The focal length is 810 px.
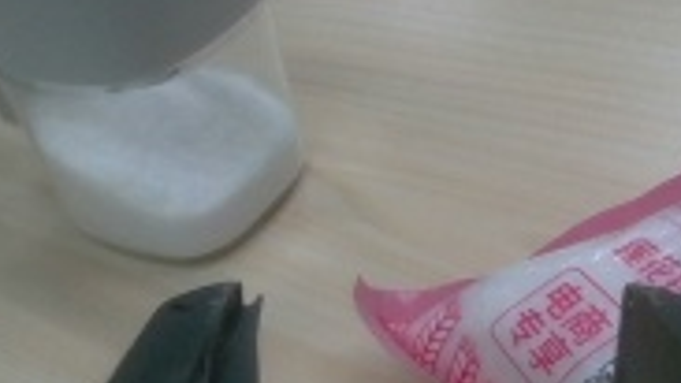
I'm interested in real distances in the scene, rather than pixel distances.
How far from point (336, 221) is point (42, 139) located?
0.311 ft

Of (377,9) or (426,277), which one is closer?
(426,277)

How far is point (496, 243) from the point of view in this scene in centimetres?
24.9

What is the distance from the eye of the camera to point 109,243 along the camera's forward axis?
0.896 ft

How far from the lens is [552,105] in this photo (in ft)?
0.992

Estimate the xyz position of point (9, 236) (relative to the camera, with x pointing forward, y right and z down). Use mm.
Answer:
(295, -120, 17)

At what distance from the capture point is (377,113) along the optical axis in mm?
319

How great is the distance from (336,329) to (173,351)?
15.1 centimetres

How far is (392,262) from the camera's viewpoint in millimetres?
250

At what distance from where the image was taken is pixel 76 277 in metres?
0.270

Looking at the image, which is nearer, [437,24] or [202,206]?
[202,206]

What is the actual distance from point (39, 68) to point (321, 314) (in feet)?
0.340

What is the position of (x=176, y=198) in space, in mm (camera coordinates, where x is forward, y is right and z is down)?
(252, -50, 3)

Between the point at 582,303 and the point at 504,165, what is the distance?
117mm

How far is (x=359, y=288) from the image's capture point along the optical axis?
204 millimetres

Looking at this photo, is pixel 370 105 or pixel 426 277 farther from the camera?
pixel 370 105

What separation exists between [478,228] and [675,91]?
10.1 cm

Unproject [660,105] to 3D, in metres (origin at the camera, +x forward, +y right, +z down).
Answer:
(0.292, 0.115, -0.030)

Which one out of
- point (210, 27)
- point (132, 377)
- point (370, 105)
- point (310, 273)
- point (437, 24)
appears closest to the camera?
point (132, 377)

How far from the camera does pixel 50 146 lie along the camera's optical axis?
0.252 metres

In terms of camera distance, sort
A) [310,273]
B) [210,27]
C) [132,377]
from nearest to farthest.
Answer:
[132,377], [210,27], [310,273]

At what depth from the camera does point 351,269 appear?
0.822 feet

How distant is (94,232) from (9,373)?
0.055m
